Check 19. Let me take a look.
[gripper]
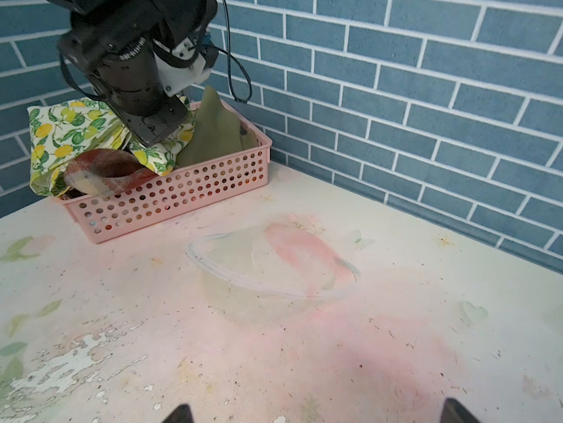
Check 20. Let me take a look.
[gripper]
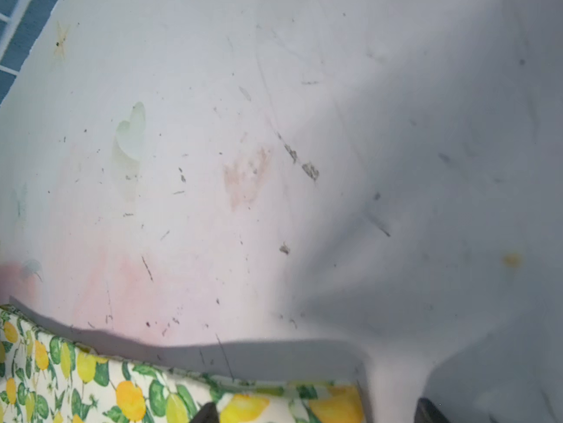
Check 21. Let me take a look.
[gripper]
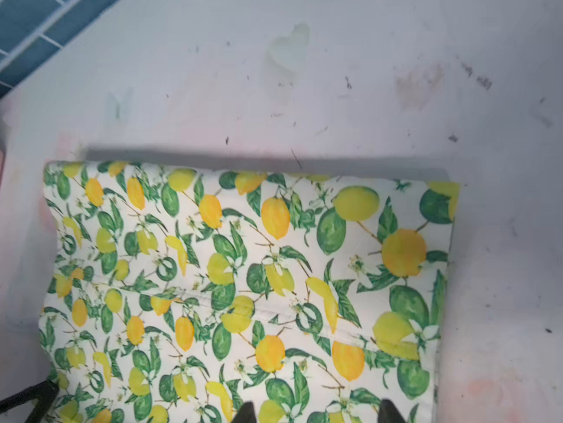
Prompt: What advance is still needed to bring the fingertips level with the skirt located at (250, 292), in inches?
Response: 4

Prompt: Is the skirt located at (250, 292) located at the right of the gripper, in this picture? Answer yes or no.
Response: No.

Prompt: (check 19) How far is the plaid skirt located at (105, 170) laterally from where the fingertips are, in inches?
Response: left: 11

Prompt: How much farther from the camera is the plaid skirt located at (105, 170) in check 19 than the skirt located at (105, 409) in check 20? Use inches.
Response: 8

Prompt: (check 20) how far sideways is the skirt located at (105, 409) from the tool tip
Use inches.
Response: left: 5

